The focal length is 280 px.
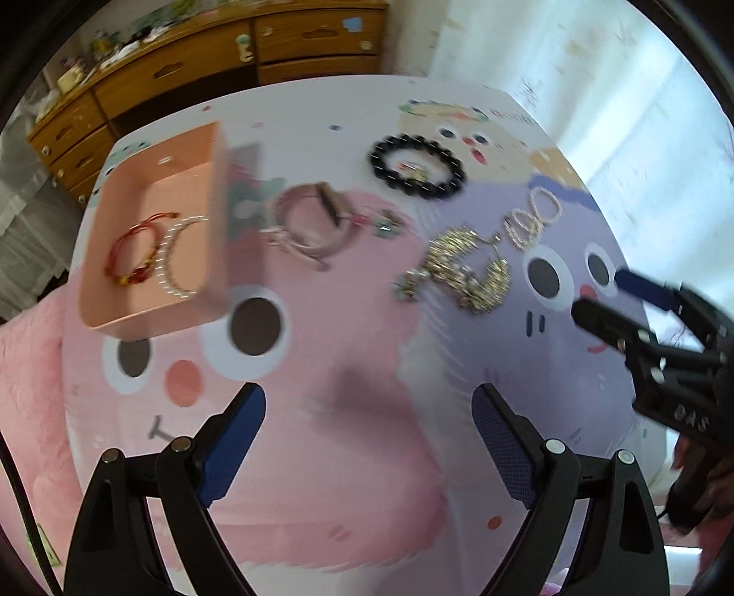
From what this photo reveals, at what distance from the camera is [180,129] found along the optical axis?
0.814 feet

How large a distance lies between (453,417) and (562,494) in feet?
0.446

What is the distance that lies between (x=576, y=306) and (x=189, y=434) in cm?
25.6

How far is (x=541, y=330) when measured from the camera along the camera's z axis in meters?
0.205

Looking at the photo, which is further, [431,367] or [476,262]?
[476,262]

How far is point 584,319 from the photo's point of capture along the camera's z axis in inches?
4.59

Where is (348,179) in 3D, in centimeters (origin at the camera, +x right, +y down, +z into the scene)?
(-1.5, -11.8, 23.3)

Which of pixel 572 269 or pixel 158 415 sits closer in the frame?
pixel 158 415

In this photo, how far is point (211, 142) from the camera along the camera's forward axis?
20.4 cm

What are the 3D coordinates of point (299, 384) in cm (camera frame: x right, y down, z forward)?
(-4.3, 4.8, 17.7)

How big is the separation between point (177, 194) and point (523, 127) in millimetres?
458

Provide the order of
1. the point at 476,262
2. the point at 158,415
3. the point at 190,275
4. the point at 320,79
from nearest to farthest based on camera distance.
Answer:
1. the point at 158,415
2. the point at 190,275
3. the point at 476,262
4. the point at 320,79

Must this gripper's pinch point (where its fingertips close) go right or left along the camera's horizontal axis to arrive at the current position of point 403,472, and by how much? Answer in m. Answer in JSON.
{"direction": "right", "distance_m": 0.025}

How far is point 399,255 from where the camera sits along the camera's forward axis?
0.698ft

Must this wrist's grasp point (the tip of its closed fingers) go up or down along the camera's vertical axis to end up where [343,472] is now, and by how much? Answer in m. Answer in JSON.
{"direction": "down", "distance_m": 0.070}

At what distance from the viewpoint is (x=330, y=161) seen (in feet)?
0.783

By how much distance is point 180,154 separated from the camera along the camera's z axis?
0.200m

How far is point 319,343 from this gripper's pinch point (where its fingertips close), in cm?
6.5

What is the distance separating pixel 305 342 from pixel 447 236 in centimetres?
13.8

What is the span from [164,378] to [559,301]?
1.105ft

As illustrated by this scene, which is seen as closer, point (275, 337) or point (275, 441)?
point (275, 441)

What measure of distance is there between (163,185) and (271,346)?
213mm

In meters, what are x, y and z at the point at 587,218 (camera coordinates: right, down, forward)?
(0.281, -0.117, 0.261)

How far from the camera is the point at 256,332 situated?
185 mm

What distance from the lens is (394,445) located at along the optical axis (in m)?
0.170

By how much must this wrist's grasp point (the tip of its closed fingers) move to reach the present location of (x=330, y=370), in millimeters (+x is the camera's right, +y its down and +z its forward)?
(-23, 4, 51)

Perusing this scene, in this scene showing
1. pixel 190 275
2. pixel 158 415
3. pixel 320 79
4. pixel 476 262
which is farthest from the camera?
pixel 320 79
